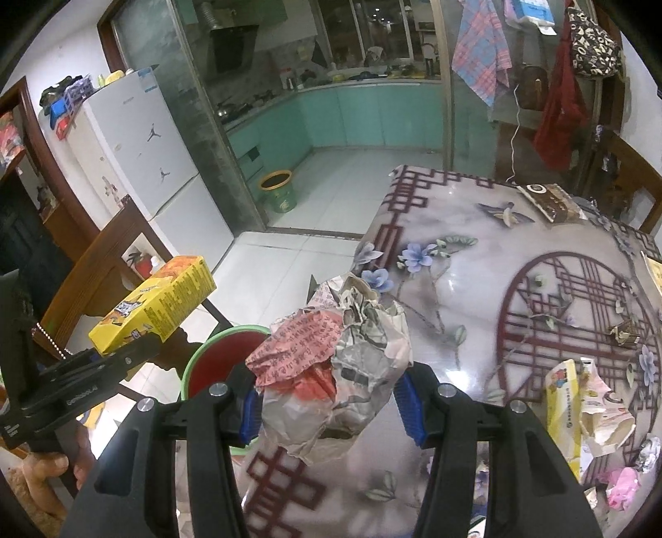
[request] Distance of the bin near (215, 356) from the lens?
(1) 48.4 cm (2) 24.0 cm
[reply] 1
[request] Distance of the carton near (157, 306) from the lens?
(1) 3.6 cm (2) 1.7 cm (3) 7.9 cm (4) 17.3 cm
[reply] 4
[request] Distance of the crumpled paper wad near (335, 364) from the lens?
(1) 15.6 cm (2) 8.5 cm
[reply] 2
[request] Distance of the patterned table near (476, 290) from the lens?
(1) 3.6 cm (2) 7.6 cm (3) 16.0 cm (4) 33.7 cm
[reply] 4
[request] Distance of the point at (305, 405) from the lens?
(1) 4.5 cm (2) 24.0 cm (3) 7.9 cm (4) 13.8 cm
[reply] 3
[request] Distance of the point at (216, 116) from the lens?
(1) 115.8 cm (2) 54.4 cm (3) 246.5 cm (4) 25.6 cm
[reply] 1
